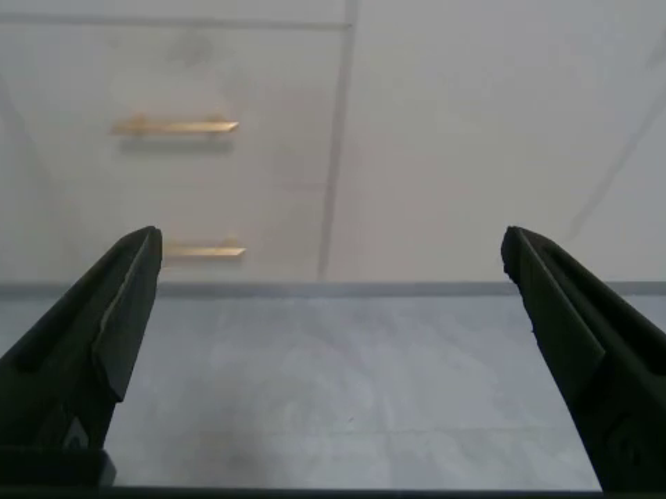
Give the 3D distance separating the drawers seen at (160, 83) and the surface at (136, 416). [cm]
51.5
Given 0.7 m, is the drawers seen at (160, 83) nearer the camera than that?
Yes.
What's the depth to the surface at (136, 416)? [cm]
70.5
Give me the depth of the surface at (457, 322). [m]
0.883
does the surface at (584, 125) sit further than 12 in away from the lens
Yes.
